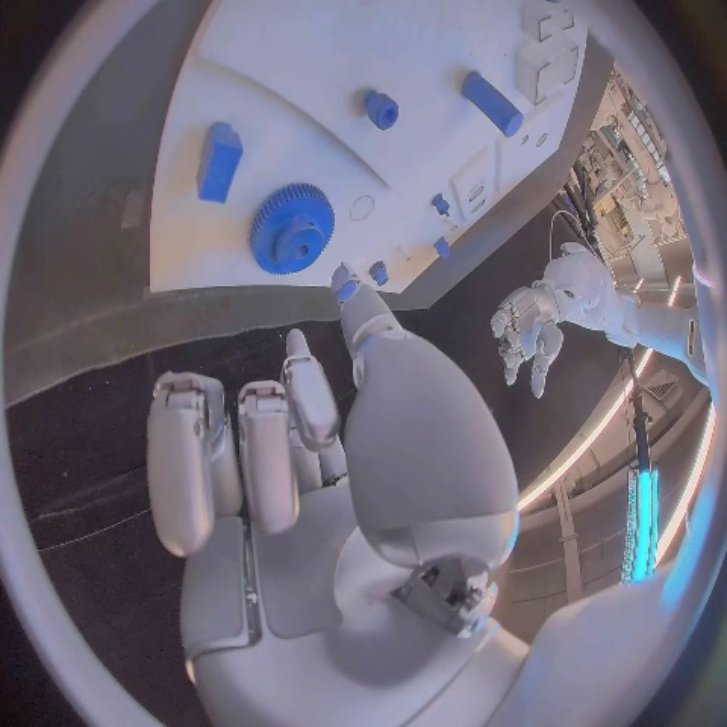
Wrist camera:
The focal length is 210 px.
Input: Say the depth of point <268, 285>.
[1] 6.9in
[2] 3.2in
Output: [1]
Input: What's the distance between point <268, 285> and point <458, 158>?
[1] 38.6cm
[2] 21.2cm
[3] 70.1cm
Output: [2]
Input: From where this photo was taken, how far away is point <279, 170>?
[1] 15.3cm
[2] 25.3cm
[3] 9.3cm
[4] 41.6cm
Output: [3]
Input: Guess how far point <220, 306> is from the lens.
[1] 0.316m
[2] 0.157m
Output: [2]
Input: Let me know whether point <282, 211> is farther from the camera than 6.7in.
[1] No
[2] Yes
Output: [1]
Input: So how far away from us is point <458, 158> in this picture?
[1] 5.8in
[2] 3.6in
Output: [1]
